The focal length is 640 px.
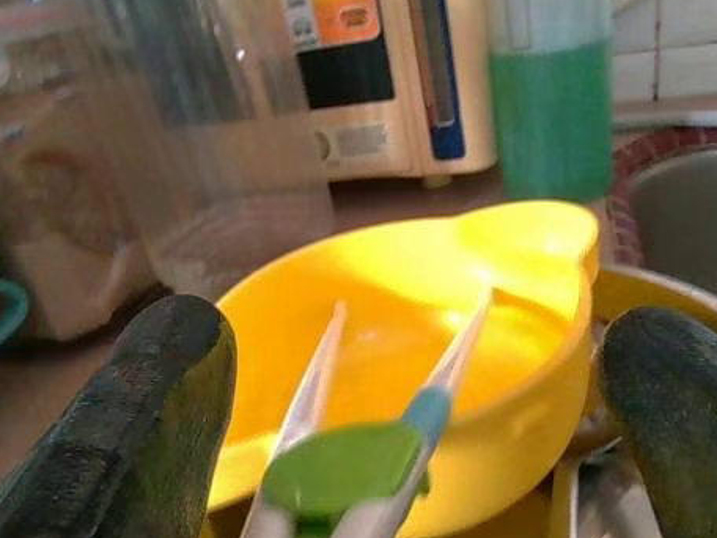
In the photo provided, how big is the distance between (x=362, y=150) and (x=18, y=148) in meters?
0.172

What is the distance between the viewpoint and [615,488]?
15.2 cm

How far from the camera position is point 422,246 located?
0.685ft

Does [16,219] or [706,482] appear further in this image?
[16,219]

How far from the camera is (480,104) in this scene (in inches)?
12.94

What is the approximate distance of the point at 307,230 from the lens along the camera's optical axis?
1.001 feet

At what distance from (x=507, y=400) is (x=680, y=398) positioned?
48 mm

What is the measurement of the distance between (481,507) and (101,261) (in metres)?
0.217

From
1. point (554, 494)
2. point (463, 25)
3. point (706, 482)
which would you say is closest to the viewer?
point (706, 482)

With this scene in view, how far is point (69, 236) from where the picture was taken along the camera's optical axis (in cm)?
27.5

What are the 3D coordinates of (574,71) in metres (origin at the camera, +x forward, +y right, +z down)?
(0.302, 0.104, -0.095)

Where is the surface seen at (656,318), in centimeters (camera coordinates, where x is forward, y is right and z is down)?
(9.3, 4.5, 0.7)

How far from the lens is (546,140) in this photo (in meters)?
0.320

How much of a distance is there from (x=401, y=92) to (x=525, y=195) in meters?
0.087

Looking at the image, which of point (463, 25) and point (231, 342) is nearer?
point (231, 342)

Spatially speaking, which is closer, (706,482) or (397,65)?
(706,482)

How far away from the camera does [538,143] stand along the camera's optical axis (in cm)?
32.2

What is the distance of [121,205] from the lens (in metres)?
0.290

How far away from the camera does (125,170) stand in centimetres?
27.8

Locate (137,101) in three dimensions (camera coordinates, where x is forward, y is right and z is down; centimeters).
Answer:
(26.4, -9.1, -6.9)

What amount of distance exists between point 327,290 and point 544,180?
0.172 meters

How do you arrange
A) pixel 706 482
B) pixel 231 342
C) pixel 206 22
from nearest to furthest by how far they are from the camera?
pixel 706 482 → pixel 231 342 → pixel 206 22

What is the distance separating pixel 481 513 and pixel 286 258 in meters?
0.105
